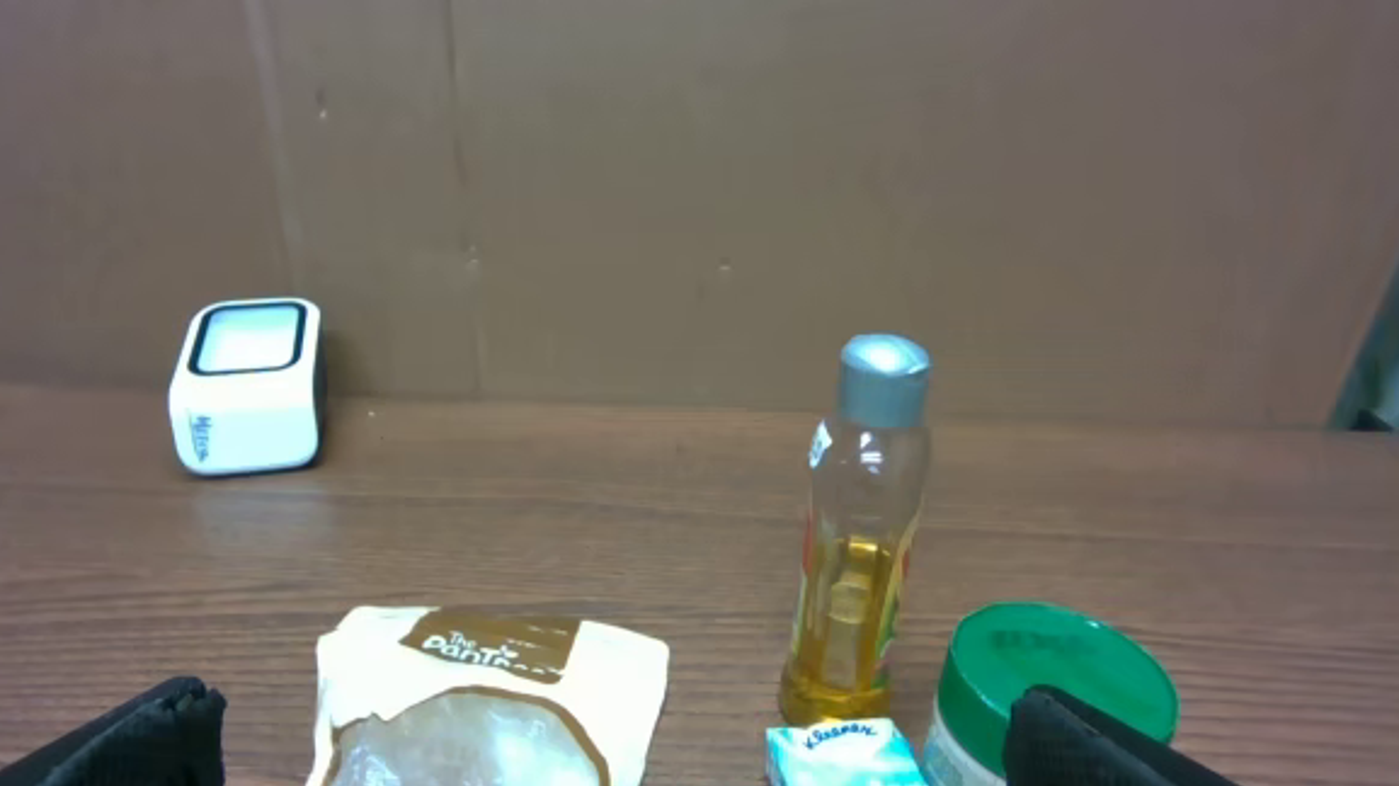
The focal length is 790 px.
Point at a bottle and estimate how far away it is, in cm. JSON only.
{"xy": [871, 437], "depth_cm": 27.6}
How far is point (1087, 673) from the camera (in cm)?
24.4
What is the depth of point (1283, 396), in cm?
58.6
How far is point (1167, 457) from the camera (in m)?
0.558
